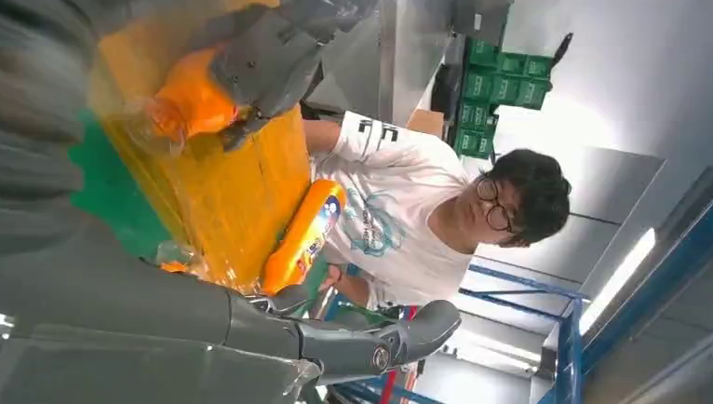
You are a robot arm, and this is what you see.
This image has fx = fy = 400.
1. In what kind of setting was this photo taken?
An indoor workspace resembling a warehouse.
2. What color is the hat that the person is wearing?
The person is not wearing a hat.
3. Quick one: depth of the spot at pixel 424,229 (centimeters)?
It's roughly 91.5 centimeters from the lens.
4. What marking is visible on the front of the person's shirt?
The front of the shirt bears a teal graphic design.
